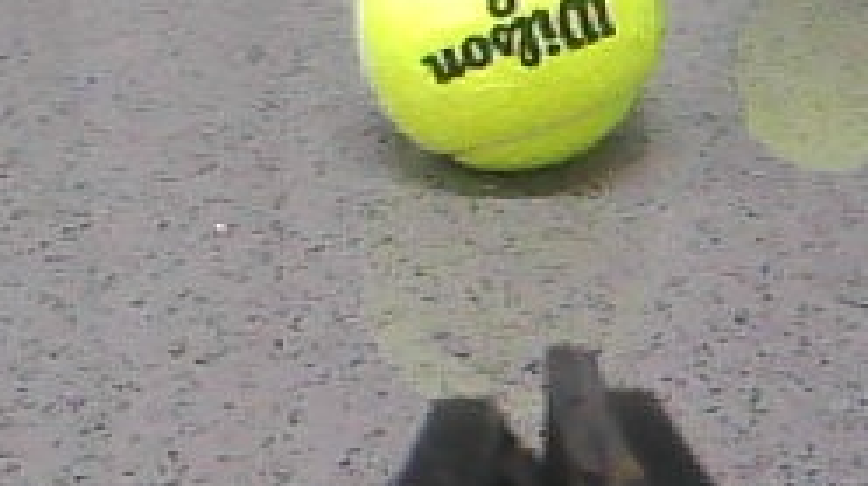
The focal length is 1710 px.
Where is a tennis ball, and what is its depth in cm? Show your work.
Position in the image: (505, 5)
Opposite edges: (358, 19), (663, 19)
Size in pixels = 663 − 358 = 305 px
Actual size ≈ 6.9 cm
Depth = focal length × actual size ÷ size in pixels = 1710 × 6.9 ÷ 305 = 38.7 cm
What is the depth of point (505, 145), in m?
0.382
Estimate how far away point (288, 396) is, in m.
0.313
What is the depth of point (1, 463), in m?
0.293
